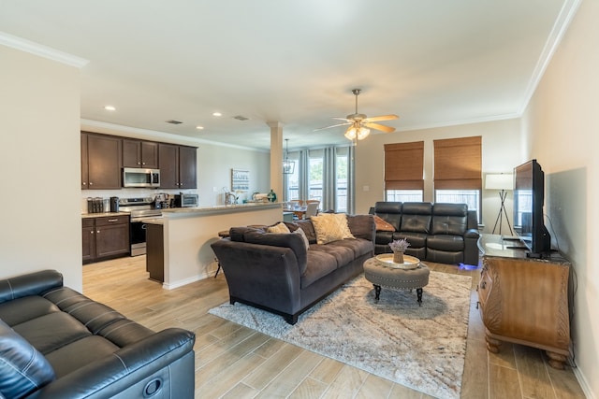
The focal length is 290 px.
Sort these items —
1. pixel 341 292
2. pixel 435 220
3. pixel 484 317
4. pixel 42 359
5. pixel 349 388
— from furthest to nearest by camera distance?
pixel 435 220
pixel 341 292
pixel 484 317
pixel 349 388
pixel 42 359

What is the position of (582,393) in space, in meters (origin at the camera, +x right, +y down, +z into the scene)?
(1.81, 1.24, 1.84)

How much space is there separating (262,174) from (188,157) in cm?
301

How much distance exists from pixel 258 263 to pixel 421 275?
172cm

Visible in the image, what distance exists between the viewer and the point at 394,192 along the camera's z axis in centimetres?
670

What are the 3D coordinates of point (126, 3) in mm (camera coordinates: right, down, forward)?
(-1239, -1411, 2062)

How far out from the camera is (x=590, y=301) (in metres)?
1.87

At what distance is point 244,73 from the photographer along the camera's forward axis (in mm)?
3311

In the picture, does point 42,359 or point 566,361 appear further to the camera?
point 566,361

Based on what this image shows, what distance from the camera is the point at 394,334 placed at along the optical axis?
258cm

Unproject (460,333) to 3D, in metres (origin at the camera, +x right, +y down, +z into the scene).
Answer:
(1.45, 1.21, 2.59)

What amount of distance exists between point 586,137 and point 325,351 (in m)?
2.43

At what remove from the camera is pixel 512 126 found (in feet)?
17.5

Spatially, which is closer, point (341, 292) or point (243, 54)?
point (243, 54)

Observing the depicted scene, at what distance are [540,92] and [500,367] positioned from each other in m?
3.16

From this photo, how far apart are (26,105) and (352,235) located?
13.5 feet

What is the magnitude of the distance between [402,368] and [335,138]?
629 centimetres

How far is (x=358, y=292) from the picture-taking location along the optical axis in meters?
3.57

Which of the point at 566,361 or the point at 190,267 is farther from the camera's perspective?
the point at 190,267

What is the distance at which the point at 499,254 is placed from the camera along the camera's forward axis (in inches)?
93.8

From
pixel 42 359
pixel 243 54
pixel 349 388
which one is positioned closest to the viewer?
pixel 42 359

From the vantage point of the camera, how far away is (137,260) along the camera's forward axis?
17.4ft

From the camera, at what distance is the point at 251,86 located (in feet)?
12.2
